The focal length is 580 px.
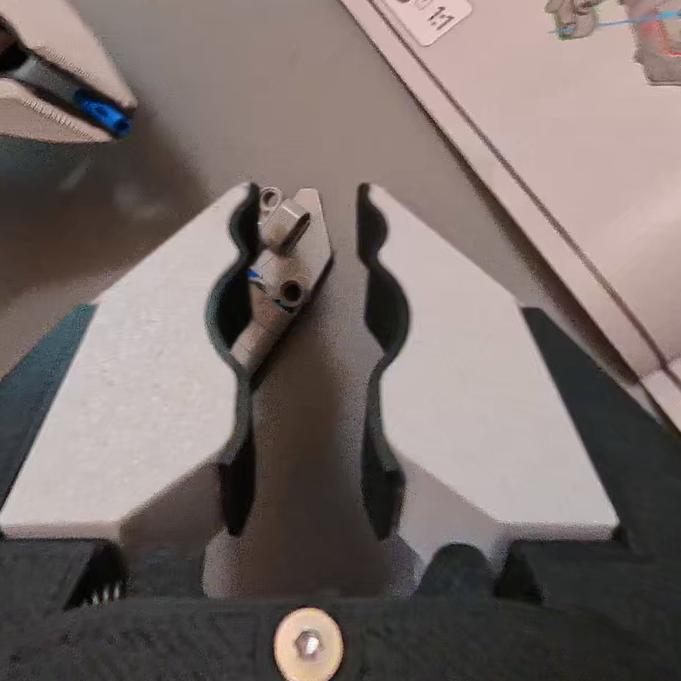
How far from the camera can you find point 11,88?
0.136m

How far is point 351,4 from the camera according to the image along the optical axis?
0.172 metres

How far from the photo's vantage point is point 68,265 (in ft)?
0.728

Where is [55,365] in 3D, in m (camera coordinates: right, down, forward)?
(-0.040, 0.003, 0.081)

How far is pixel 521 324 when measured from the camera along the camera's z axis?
92 mm

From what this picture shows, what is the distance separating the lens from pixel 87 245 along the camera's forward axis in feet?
0.719

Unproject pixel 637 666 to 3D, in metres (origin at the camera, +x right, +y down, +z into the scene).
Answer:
(0.025, 0.026, 0.056)

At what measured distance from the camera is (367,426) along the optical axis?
0.079m

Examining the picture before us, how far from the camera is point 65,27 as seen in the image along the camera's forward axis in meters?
0.136

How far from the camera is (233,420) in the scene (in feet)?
0.251

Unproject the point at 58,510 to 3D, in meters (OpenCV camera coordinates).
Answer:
(-0.031, 0.018, 0.067)

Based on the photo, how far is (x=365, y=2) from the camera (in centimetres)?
17.0
